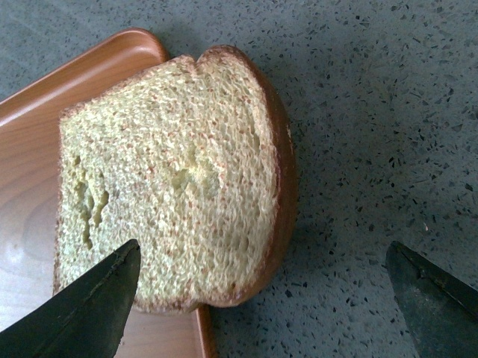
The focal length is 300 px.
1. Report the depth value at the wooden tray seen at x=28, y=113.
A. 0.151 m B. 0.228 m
B.
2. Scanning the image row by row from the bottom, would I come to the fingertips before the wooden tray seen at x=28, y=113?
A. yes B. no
A.
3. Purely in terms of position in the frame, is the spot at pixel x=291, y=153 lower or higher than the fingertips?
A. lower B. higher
B.
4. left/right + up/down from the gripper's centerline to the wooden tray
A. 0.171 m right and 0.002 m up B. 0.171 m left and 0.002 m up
B.
